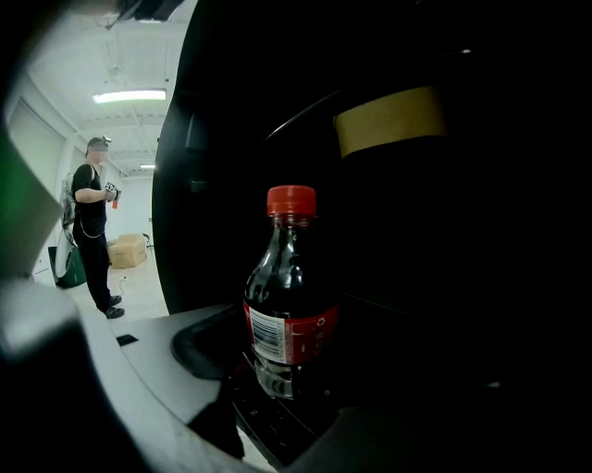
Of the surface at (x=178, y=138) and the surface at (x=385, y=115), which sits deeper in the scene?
the surface at (x=178, y=138)
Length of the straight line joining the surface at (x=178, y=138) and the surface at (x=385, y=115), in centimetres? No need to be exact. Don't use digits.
twenty-five centimetres
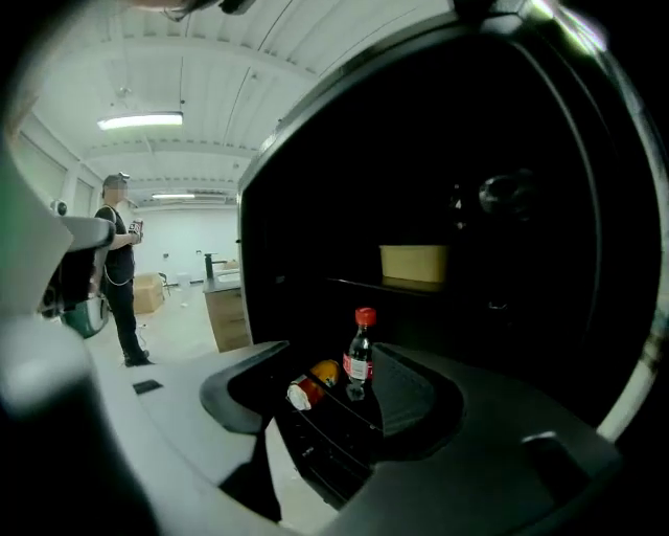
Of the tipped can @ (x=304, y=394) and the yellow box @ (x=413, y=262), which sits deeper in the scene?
the tipped can
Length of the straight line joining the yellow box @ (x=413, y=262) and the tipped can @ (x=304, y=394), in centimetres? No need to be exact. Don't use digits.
thirty-one centimetres
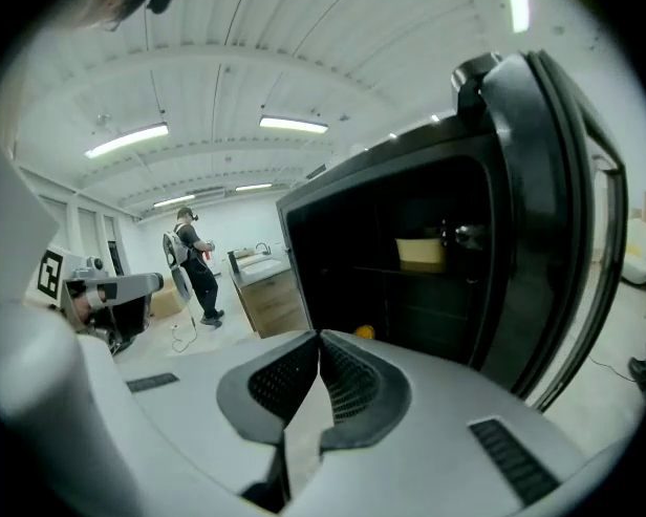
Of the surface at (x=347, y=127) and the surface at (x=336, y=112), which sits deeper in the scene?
the surface at (x=347, y=127)
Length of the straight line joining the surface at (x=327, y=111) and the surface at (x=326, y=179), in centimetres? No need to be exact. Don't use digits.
three hundred twenty-nine centimetres
